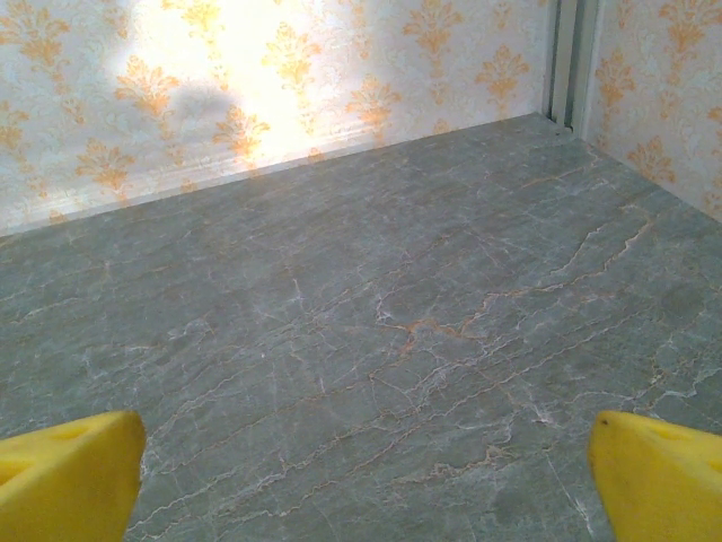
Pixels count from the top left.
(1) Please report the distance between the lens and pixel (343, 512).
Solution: 175 millimeters
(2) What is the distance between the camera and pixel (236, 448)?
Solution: 205 millimeters
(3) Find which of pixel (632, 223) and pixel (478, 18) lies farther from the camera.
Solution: pixel (478, 18)
